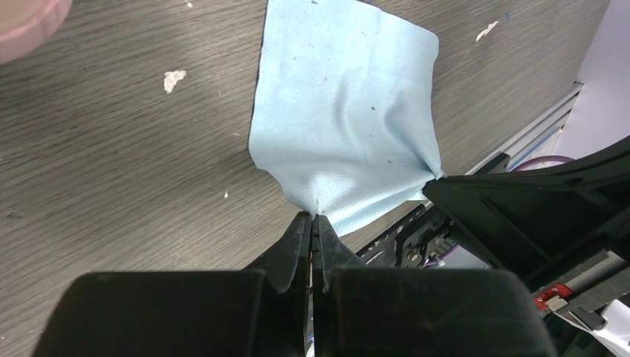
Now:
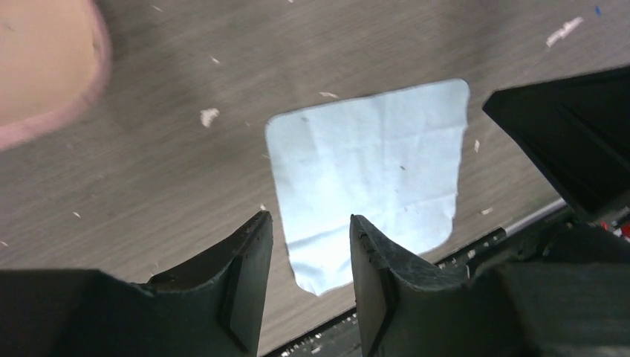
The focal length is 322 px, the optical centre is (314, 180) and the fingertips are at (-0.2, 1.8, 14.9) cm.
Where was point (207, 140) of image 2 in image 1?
[169, 111]
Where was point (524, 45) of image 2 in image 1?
[463, 39]
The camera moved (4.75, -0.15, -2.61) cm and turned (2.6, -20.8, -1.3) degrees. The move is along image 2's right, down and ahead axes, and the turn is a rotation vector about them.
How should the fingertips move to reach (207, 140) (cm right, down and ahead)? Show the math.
Match in image 1: (169, 111)
Lens distortion: small
Without the rotation = (169, 111) rotated by (-2.6, 20.8, 1.3) degrees = (297, 130)
Parallax in x = 297 − 207 = 90 px
Pixels from centre = 297 − 314 = -17 px
Depth = (focal length × move right − pixels from centre × move ahead) / parallax = (322 × 4.75 − (-17) × (-2.61)) / 90 = (1529.5 − 44.37) / 90 = 1485.13 / 90 = 16.5 cm
Right of the camera = (x − centre x) × depth / focal length = (207 − 314) × 16.5 / 322 = -5.5 cm
Down from the camera = (y − centre y) × depth / focal length = (140 − 180) × 16.5 / 322 = -2.0 cm
Offset = (right, down, depth) − fingertips = (-5.5, -2.0, 16.5) − (-0.2, 1.8, 14.9) = (-5.3, -3.8, 1.6) cm
Between the fingers? no
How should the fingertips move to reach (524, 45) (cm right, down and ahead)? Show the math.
Match in image 1: (463, 39)
Lens distortion: small
Without the rotation = (463, 39) rotated by (-2.6, 20.8, 1.3) degrees = (641, 24)
Parallax in x = 641 − 524 = 117 px
Pixels from centre = 641 − 314 = 327 px
Depth = (focal length × move right − pixels from centre × move ahead) / parallax = (322 × 4.75 − 327 × (-2.61)) / 117 = (1529.5 − (-853.47)) / 117 = 2382.97 / 117 = 20.4 cm
Right of the camera ≈ 13.5 cm
Down from the camera ≈ -8.6 cm
Offset = (right, down, depth) − fingertips = (13.5, -8.6, 20.4) − (-0.2, 1.8, 14.9) = (13.7, -10.4, 5.5) cm
Between the fingers? no
